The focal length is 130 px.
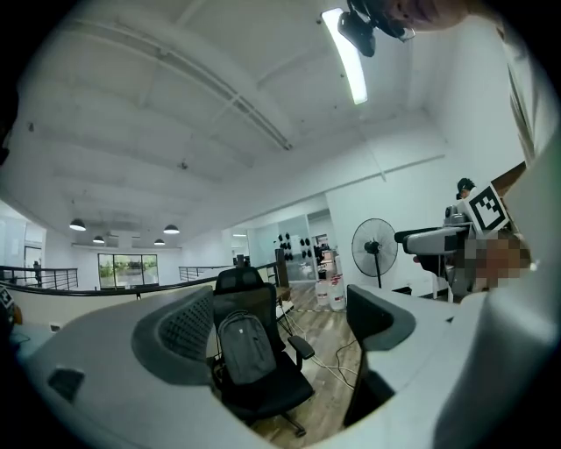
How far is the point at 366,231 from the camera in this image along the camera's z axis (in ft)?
5.399

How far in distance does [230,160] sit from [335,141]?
7.891ft

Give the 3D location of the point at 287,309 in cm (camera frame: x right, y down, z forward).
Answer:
(9.4, 169.2, 232.8)

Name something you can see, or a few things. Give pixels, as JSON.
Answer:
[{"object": "backpack", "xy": [247, 348]}, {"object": "chair", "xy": [262, 389]}]

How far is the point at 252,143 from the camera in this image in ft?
8.771

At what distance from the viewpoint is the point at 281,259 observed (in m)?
2.815

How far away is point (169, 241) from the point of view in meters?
5.510

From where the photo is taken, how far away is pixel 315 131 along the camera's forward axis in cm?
237.5

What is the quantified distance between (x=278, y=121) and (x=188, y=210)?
511.7 cm

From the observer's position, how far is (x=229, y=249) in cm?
437.5

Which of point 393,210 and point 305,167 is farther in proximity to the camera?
point 305,167

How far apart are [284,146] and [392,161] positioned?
2117 mm

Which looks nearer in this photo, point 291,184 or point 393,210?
point 393,210

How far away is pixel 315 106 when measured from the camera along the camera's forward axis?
1835 millimetres

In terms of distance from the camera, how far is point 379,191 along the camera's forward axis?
6.034 ft

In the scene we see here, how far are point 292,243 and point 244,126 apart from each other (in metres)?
3.834

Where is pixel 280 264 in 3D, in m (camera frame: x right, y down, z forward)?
(-0.028, 0.891, 2.765)

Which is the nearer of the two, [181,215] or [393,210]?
[393,210]
